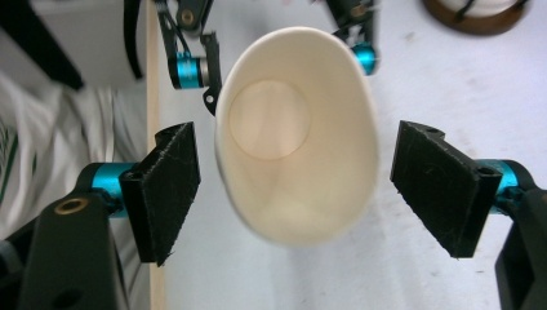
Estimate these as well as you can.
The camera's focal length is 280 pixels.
Q1. Checking: how far is the surface at x=44, y=169 from my camera right now? Report lengths in meters. Roughly is fine. Use a full sentence.
A1. Relative to the camera, the surface at x=44, y=169 sits at a depth of 0.26 metres.

Q2. Depth ordering question: the surface at x=62, y=83 in front of the surface at x=385, y=91 relative to the camera?
A2. No

Q3. Which of these is closer to the viewer: the surface at x=463, y=29 or the surface at x=514, y=141? Use a full sentence.
A3. In this photo, of the surface at x=463, y=29 and the surface at x=514, y=141, the one closer to the camera is the surface at x=514, y=141.

Q4. Of the surface at x=14, y=18 and the surface at x=435, y=109, which lies nearer to the camera? Use a full sentence.
A4. Weighing the surface at x=14, y=18 against the surface at x=435, y=109 for camera distance, the nearer is the surface at x=435, y=109.

